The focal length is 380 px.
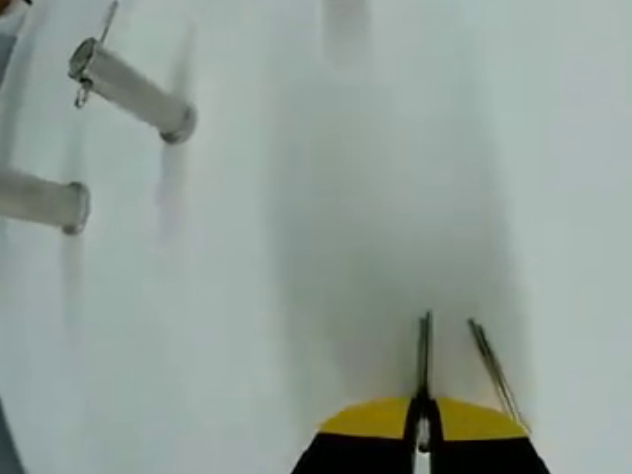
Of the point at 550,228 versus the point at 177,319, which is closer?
the point at 550,228

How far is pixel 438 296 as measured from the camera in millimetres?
119

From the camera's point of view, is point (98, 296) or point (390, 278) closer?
point (390, 278)

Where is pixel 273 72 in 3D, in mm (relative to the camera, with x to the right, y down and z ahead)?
(-20, -66, 144)

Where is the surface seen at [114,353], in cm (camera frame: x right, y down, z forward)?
(-9.8, 5.2, 15.3)

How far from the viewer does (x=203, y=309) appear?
0.142 m

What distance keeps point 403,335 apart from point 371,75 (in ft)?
0.314

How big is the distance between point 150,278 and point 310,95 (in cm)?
9.9

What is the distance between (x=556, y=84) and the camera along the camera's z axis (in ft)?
0.375

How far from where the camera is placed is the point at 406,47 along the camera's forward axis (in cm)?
13.1

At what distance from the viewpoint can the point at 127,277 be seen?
0.154 m

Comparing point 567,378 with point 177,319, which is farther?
point 177,319

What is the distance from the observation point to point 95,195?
164 millimetres

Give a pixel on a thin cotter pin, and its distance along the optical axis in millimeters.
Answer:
(426, 357), 119 millimeters

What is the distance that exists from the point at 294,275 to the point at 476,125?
84mm

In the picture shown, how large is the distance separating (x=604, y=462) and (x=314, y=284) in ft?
0.441

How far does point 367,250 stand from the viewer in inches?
5.00

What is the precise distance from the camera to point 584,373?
0.336 ft
